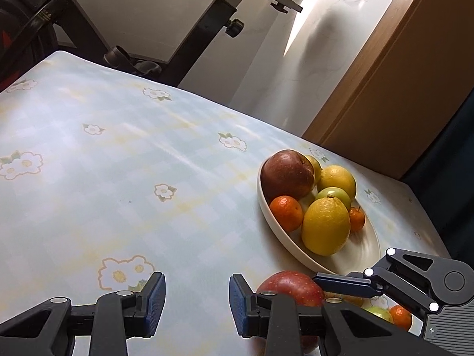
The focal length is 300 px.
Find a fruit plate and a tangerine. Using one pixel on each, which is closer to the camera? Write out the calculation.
Fruit plate: pixel (360, 253), depth ~ 35.0 cm
Tangerine: pixel (286, 211), depth ~ 29.7 cm
Comparison: 29.7 < 35.0
Closer to the camera: tangerine
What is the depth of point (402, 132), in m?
0.561
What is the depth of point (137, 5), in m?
0.830
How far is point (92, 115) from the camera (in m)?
0.334
